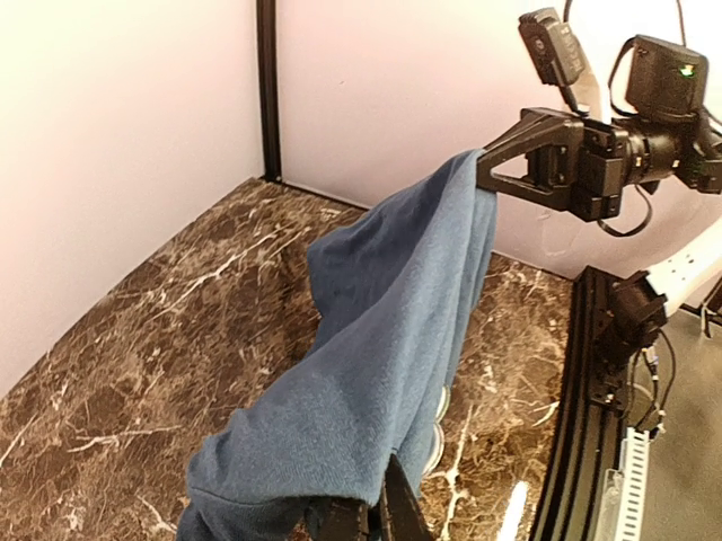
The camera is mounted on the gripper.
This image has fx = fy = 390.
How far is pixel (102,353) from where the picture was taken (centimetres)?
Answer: about 47.8 cm
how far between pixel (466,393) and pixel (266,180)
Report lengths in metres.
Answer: about 0.659 m
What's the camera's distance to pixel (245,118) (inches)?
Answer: about 29.5 in
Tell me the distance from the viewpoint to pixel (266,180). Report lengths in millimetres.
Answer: about 888 mm
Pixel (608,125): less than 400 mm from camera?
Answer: yes
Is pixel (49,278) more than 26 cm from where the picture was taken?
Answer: yes
